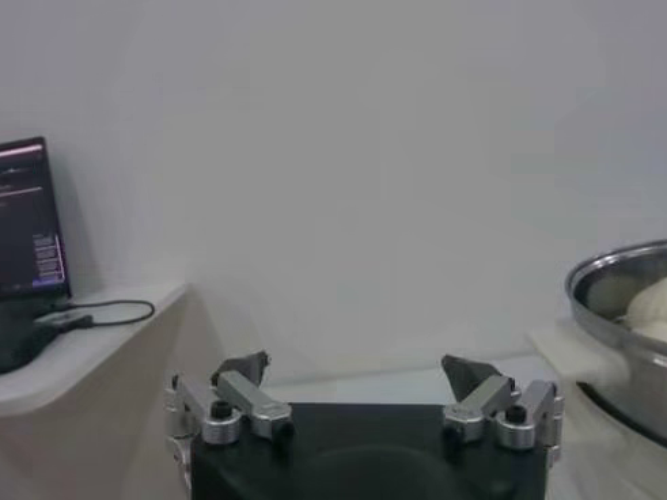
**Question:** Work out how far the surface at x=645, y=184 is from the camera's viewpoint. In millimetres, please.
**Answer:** 654 millimetres

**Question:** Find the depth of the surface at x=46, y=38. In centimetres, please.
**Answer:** 67.4 centimetres

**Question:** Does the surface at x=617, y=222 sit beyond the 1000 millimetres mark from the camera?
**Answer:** nope

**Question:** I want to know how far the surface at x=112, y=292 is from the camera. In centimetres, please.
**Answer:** 71.2 centimetres

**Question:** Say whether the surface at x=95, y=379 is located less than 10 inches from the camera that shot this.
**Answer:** nope

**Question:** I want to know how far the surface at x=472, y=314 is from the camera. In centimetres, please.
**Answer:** 70.8 centimetres

